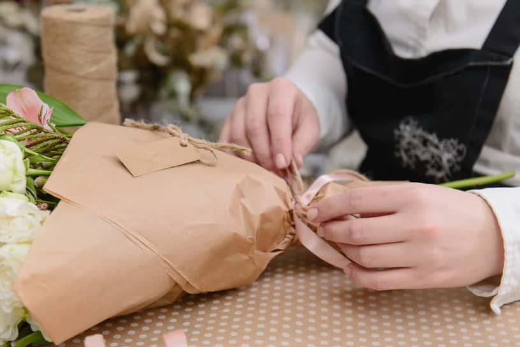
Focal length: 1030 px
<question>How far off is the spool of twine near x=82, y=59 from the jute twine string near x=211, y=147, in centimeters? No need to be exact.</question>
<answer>32</answer>
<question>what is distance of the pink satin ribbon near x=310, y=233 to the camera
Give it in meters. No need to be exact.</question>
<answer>0.89</answer>
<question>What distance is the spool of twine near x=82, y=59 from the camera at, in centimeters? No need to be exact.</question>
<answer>116</answer>
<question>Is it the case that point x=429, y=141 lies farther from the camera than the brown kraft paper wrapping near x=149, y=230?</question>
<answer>yes</answer>
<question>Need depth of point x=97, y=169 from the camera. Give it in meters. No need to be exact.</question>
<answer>0.82</answer>
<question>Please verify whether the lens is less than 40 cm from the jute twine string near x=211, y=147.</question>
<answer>no</answer>
